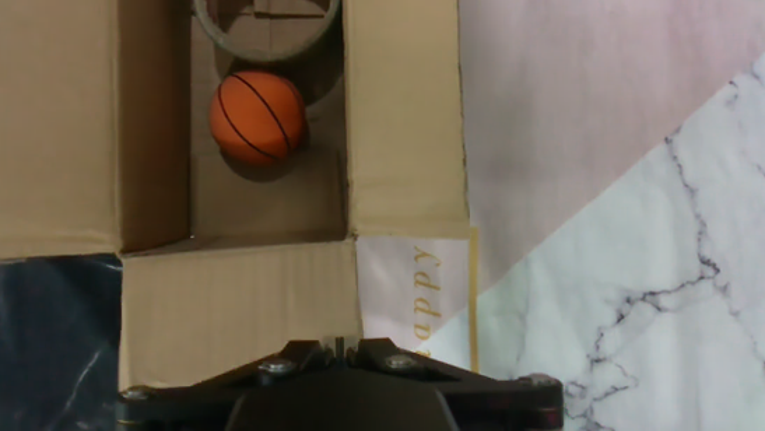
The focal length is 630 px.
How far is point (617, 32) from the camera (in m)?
0.439
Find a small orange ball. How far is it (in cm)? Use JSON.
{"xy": [258, 111], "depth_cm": 37.1}
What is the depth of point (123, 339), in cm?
26.9
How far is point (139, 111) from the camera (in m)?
0.314
